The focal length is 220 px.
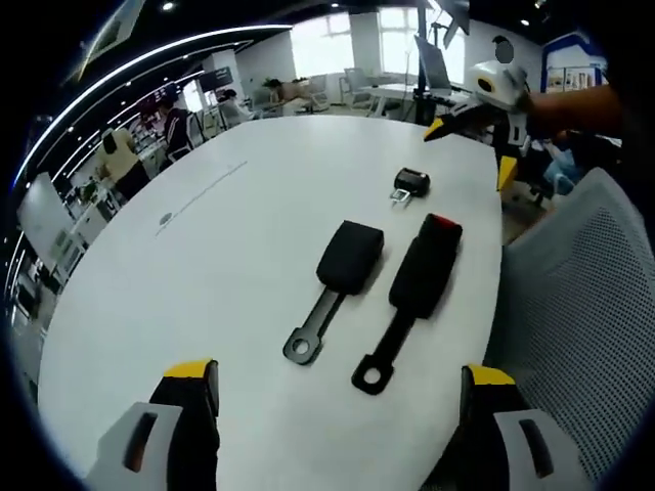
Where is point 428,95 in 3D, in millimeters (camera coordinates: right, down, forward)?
(348, -622, 592)

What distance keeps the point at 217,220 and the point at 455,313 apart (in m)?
0.37

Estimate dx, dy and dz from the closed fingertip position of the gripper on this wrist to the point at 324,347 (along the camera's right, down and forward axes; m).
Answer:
(-0.014, 0.021, 0.072)

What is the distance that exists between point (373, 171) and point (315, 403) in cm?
36.6

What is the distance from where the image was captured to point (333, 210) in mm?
305

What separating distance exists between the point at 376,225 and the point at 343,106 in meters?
3.96

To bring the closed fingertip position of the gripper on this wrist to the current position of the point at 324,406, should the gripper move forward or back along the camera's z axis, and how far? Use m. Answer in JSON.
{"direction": "forward", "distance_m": 0.037}

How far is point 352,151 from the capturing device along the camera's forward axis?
0.43 meters

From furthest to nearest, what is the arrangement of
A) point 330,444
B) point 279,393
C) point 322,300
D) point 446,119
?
point 446,119 > point 322,300 > point 279,393 > point 330,444

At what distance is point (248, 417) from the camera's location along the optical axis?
146mm

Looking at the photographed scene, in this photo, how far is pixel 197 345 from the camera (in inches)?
7.53

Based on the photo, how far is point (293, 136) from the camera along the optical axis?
21.74 inches

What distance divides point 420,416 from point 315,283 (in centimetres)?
16.9

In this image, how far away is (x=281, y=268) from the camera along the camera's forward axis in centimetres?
24.8

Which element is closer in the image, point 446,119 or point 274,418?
point 274,418

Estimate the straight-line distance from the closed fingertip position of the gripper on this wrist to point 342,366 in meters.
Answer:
0.07

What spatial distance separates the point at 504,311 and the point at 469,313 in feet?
0.20

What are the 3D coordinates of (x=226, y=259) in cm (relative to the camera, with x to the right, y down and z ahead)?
(-14.7, -0.1, 26.5)

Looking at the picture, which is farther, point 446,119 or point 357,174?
point 357,174

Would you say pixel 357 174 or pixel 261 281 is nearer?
pixel 261 281

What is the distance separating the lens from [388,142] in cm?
46.4

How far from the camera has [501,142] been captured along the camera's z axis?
7.69 inches

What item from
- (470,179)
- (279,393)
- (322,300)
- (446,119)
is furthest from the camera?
(470,179)

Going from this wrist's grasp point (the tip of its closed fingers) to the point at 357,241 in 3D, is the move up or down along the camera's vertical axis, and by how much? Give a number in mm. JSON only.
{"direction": "up", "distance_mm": 77}

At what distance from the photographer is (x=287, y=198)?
0.34 metres

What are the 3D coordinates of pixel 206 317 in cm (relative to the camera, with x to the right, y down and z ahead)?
(-15.1, 6.7, 21.3)

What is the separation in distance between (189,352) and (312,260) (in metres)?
0.18
